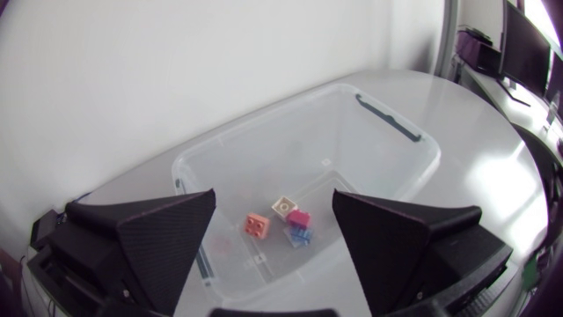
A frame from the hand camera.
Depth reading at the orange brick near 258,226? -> 299 millimeters.
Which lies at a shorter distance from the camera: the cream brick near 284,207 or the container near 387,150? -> The container.
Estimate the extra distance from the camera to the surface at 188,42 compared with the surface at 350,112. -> 93 millimeters.
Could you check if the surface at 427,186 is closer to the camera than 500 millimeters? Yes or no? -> Yes.
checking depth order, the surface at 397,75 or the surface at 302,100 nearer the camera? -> The surface at 302,100.
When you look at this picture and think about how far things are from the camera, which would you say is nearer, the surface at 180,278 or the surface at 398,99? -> The surface at 180,278.
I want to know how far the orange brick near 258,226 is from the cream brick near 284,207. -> 59 millimeters.
